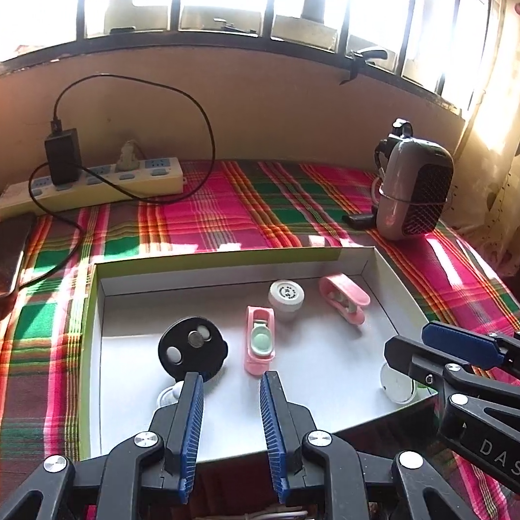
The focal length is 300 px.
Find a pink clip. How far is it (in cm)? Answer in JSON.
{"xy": [344, 298], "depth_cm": 22.8}
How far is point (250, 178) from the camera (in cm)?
41.6
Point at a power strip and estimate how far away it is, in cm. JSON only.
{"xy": [93, 187], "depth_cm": 32.1}
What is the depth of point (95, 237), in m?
0.288
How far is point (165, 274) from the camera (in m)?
0.226
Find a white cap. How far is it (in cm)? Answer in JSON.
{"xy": [285, 295], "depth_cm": 22.1}
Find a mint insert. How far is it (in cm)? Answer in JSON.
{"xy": [260, 341], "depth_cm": 18.8}
